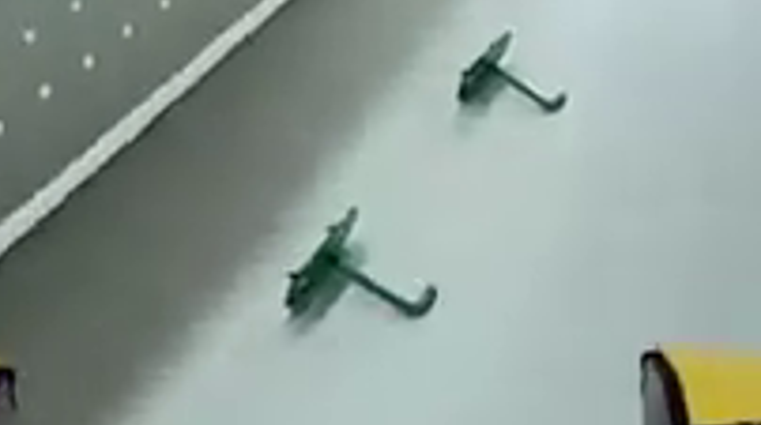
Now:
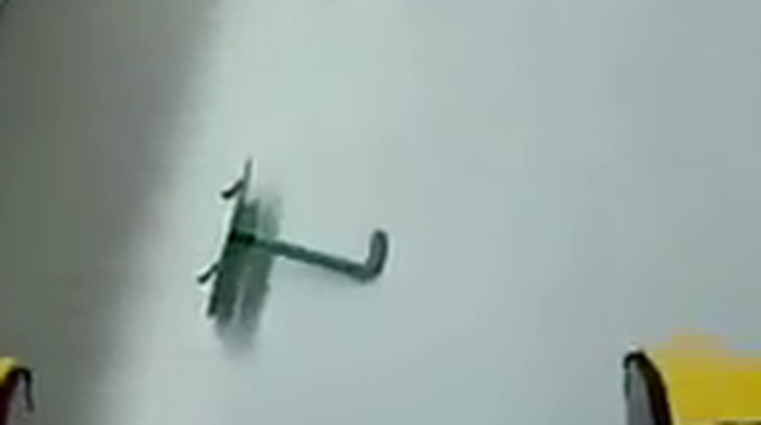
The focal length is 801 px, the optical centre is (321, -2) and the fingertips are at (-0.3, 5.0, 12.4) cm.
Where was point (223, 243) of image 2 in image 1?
[315, 255]
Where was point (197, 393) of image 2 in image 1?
[258, 368]
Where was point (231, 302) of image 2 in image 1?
[306, 305]
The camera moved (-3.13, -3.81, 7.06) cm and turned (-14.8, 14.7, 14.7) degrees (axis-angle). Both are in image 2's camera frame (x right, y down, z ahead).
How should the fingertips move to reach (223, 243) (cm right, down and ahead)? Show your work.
Same point in image 1: (315, 255)
Lens distortion: small
Corrected for the turn = (315, 255) rotated by (14.8, -14.7, -14.7) degrees = (150, 64)
Shift in y = 64 - 243 = -179 px
Pixels from centre = 64 - (-2) = 66 px
Depth = (focal length * move down - pixels from centre * move ahead) / shift = (801 * (-3.81) - 66 * 7.06) / (-179) = (-3051.81 - 465.96) / (-179) = -3517.77 / (-179) = 19.7 cm
Right of the camera ~ -2.5 cm
Down from the camera ~ 6.3 cm
Offset = (right, down, depth) - fingertips = (-2.5, 6.3, 19.7) - (-0.3, 5.0, 12.4) = (-2.2, 1.3, 7.3) cm
Between the fingers? no
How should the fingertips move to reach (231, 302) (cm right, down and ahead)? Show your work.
Same point in image 1: (306, 305)
Lens distortion: significant, but it mostly cancels in the depth
Corrected for the turn = (306, 305) rotated by (14.8, -14.7, -14.7) degrees = (155, 111)
Shift in y = 111 - 302 = -191 px
Pixels from centre = 111 - (-2) = 113 px
Depth = (focal length * move down - pixels from centre * move ahead) / shift = (801 * (-3.81) - 113 * 7.06) / (-191) = (-3051.81 - 797.78) / (-191) = -3849.59 / (-191) = 20.2 cm
Right of the camera ~ -2.4 cm
Down from the camera ~ 8.1 cm
Offset = (right, down, depth) - fingertips = (-2.4, 8.1, 20.2) - (-0.3, 5.0, 12.4) = (-2.1, 3.1, 7.8) cm
Between the fingers? no
